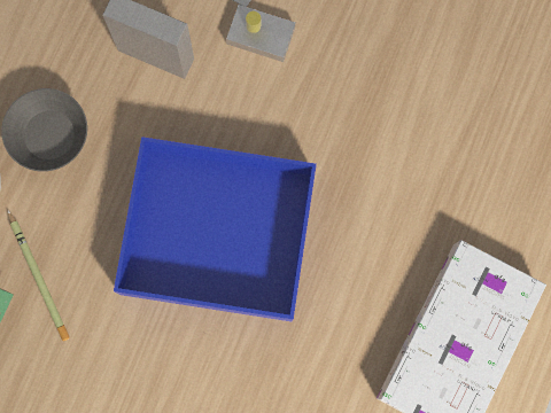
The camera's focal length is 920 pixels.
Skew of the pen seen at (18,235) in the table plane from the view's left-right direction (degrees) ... 64
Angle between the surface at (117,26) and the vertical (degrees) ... 1
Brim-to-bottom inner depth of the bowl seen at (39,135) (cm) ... 2.2
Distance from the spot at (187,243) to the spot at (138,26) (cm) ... 22.6
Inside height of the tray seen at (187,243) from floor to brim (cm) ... 4.3
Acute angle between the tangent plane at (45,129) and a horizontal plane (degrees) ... 0
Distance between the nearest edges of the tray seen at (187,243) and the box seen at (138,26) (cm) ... 8.0
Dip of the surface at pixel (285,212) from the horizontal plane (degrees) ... 0
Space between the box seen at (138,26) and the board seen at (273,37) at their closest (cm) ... 3.8
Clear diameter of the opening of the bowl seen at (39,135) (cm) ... 8.6
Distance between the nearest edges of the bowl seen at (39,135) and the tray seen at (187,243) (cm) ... 5.8
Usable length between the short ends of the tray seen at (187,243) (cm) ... 17.1
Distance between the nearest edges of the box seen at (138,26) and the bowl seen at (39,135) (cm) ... 7.3
